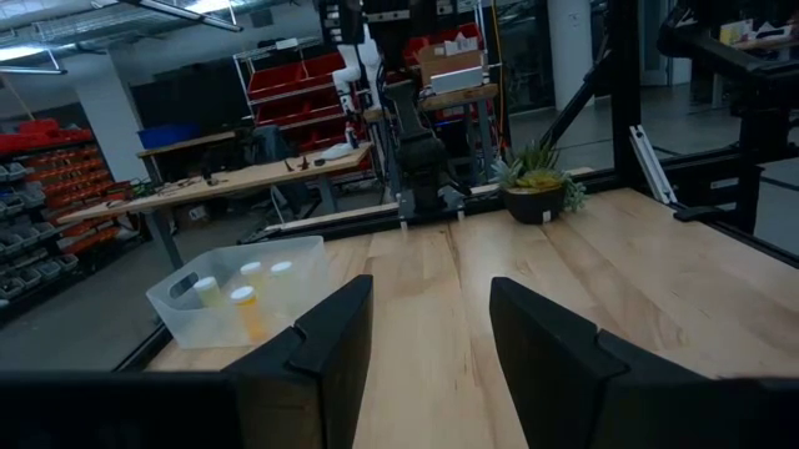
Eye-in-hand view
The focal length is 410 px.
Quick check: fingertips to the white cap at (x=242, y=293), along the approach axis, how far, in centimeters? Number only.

31.2

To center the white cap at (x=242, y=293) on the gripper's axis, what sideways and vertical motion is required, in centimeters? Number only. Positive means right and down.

[-19.5, 17.3]

